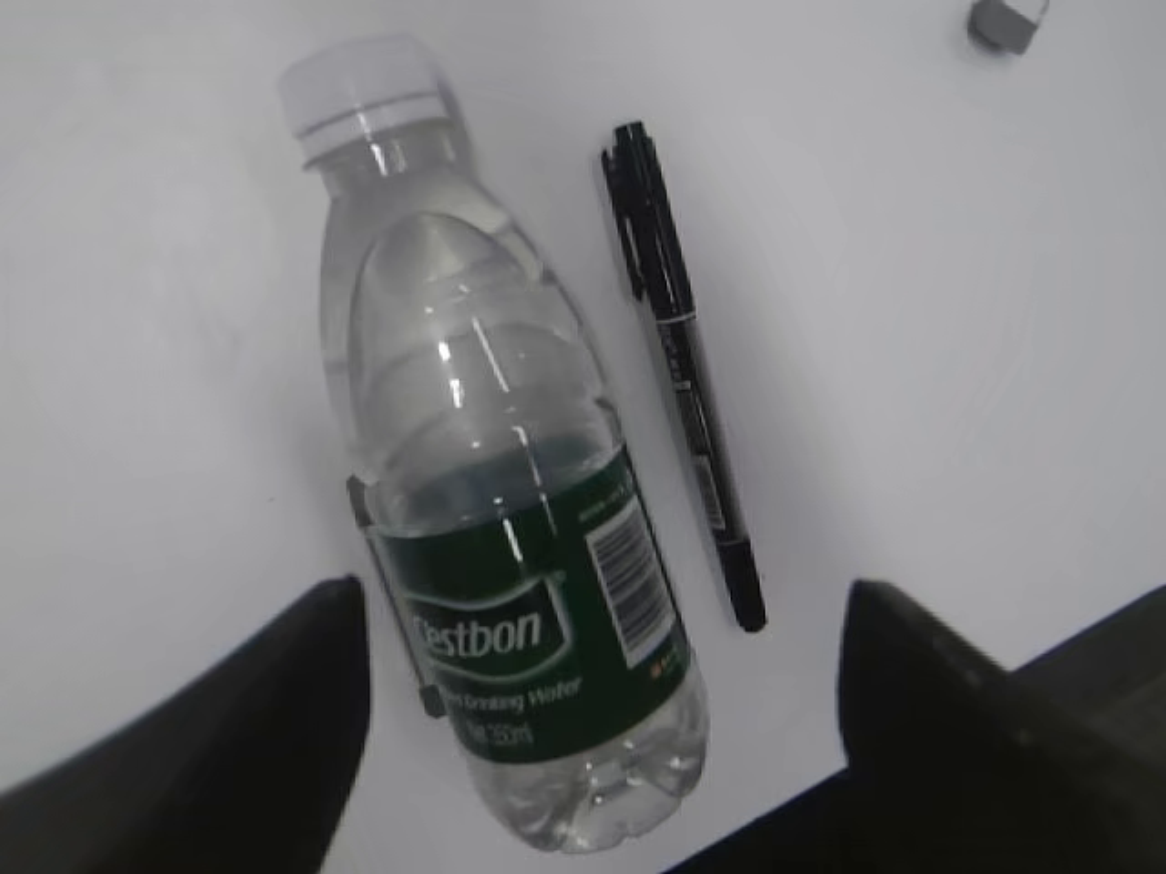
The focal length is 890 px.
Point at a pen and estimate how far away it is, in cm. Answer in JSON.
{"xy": [649, 244], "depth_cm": 22.2}
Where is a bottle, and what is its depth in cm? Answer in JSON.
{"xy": [480, 423], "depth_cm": 17.6}
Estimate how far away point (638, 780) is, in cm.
19.8
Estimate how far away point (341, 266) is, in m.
0.184
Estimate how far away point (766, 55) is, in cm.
22.8
